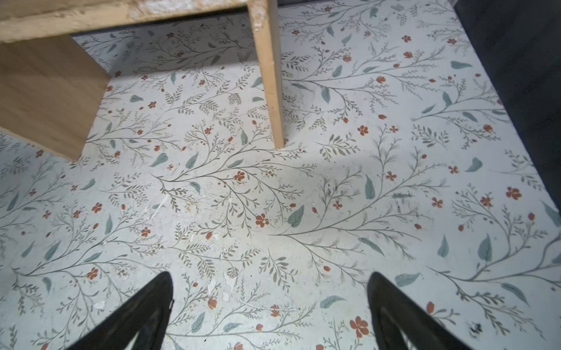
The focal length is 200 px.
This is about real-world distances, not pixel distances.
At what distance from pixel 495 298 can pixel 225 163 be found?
0.37m

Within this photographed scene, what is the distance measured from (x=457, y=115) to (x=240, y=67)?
38.1 centimetres

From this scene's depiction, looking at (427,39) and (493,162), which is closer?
(493,162)

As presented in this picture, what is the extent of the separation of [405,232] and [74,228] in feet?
1.63

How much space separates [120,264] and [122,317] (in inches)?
11.62

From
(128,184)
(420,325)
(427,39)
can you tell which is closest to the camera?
(420,325)

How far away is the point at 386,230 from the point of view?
0.847 feet

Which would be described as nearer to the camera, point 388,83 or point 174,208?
point 174,208

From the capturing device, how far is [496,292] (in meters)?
0.22

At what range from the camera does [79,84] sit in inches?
14.78

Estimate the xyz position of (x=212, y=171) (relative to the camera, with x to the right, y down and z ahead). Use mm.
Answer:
(-96, 2, 323)

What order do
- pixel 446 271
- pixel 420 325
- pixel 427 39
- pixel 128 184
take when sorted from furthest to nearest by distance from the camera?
pixel 427 39, pixel 128 184, pixel 446 271, pixel 420 325

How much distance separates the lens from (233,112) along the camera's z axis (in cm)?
36.1

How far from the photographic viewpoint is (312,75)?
0.37 metres

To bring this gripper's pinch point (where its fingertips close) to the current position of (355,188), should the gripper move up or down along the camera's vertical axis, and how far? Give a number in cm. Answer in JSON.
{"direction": "up", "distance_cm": 2.6}

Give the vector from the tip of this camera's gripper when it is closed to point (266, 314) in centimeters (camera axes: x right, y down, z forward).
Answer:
(-0.4, 11.6, 14.7)

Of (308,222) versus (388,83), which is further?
(388,83)

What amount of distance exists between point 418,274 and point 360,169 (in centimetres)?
13.8

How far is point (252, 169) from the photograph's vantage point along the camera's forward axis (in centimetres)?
31.6

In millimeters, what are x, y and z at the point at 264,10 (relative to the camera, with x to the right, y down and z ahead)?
(-4, -108, 142)

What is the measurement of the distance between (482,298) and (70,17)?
463 millimetres

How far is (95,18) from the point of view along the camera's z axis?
0.15m

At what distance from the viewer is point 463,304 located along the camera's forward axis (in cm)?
22.1

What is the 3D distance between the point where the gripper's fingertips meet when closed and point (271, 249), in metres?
0.18

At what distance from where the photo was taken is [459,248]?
9.45 inches

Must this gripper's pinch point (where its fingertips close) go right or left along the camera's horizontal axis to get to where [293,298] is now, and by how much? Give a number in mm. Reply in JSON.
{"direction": "right", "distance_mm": 30}

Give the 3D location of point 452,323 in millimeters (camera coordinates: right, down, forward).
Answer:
(201, 158, 216)
